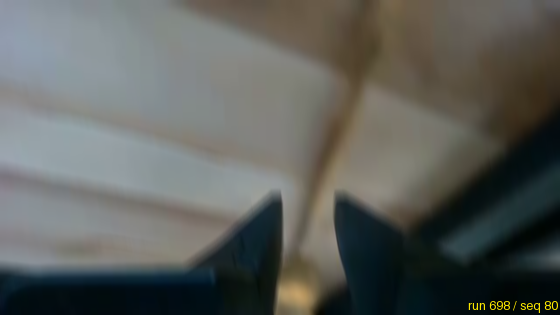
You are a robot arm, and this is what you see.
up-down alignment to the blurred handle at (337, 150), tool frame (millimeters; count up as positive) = +15
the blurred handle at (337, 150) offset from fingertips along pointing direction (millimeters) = 21
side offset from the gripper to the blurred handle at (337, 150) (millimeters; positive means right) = +12
